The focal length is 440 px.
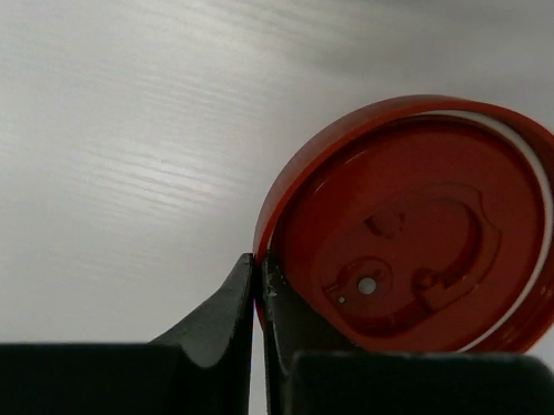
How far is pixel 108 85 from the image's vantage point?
0.18 metres

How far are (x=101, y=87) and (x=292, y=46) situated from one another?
0.08 m

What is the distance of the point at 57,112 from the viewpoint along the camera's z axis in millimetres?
184

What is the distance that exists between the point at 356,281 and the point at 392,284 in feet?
0.05

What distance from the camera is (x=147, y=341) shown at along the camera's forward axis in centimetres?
21.7

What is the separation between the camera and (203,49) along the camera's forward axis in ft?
0.56

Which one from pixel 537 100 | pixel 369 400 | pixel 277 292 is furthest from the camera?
pixel 537 100

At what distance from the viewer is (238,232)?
0.20m

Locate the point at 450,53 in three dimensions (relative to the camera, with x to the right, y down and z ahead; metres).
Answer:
(0.066, -0.059, 0.166)

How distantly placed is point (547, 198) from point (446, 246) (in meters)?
0.04

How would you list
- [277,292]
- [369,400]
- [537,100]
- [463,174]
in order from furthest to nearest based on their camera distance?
[537,100] > [463,174] > [277,292] > [369,400]

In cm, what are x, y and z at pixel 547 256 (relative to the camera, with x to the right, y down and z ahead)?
(10.2, 1.8, 16.4)

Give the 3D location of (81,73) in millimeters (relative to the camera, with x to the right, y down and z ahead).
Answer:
(-82, -56, 179)

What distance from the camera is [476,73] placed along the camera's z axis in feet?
0.55

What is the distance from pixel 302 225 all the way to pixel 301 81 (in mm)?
62

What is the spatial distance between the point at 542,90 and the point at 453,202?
0.06 meters

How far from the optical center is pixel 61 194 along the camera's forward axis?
0.643 ft

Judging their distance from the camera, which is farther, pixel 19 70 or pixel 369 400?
pixel 19 70

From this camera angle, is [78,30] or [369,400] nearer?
[369,400]

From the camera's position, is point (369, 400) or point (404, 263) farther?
point (404, 263)

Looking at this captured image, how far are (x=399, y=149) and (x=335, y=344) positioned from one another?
82mm

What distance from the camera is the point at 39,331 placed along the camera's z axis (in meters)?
0.22

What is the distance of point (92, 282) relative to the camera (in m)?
0.21
